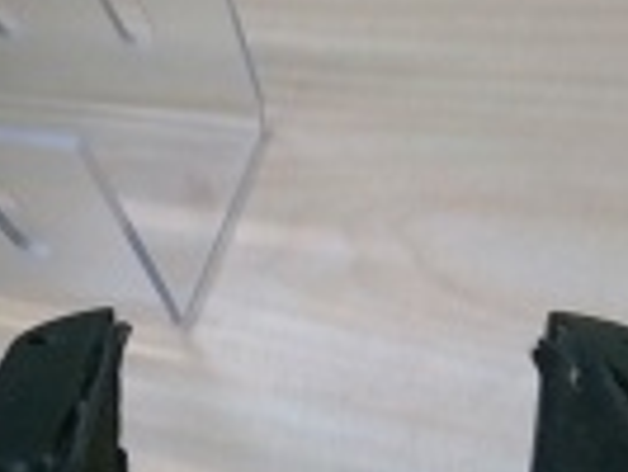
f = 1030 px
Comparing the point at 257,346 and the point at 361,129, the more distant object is the point at 361,129.
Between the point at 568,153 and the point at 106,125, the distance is 12.8 cm.
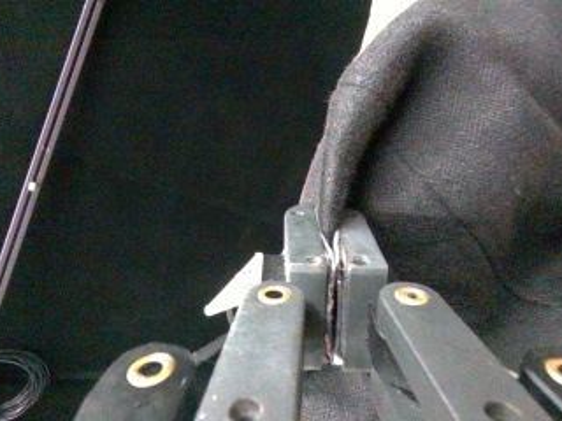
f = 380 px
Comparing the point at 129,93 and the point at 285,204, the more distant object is the point at 285,204.
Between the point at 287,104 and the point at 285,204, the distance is 35.1 cm.
